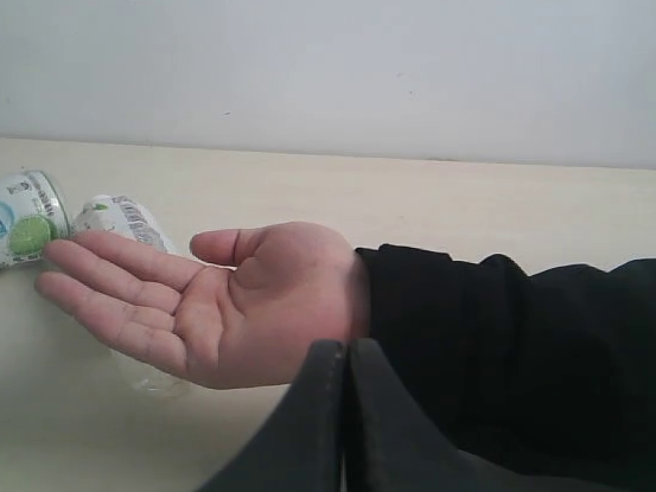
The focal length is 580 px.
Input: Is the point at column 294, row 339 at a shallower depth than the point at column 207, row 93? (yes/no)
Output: yes
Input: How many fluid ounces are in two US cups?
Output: 16 fluid ounces
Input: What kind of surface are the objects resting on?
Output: A pale, light-coloured tabletop
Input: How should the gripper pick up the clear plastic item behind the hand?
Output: Wait until the hand has moved away, then grip it gently around the middle so it isn't crushed.
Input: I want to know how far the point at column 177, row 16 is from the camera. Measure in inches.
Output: Its depth is about 24.1 in.
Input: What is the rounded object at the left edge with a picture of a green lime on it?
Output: It looks like a drink can lying on its side.
